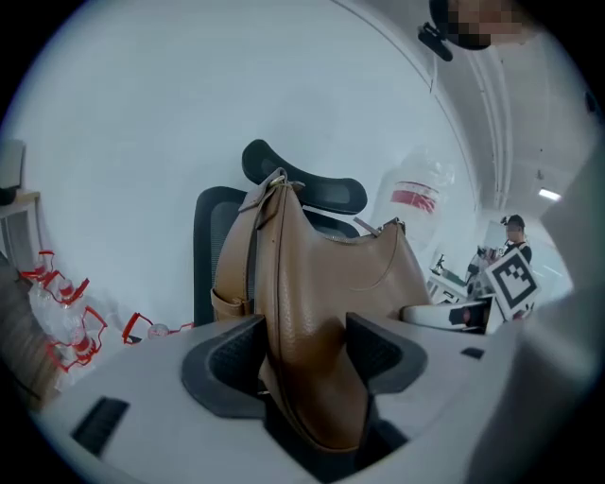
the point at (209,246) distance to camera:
30 cm
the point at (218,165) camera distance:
37 cm
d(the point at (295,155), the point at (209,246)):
39 cm
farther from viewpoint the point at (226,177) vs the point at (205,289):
the point at (226,177)
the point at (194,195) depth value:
37 cm
